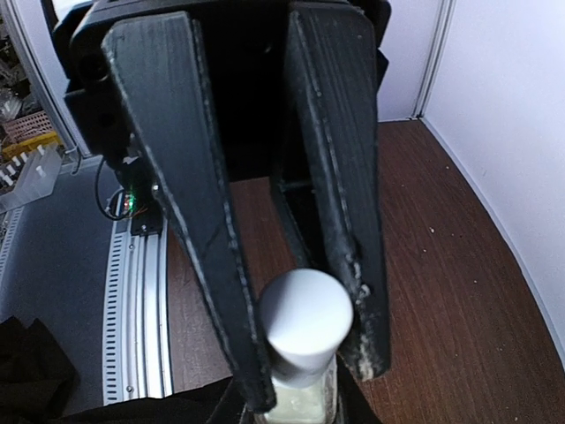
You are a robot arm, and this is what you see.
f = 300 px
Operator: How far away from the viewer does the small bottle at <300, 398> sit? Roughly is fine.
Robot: 61 millimetres.
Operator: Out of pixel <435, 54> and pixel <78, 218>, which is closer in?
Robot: Pixel <78, 218> is the nearer one.
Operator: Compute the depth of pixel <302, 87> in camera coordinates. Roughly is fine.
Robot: Around 55 millimetres.
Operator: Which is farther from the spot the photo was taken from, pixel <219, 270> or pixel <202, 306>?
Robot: It would be pixel <202, 306>.
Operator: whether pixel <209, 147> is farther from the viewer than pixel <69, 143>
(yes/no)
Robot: No
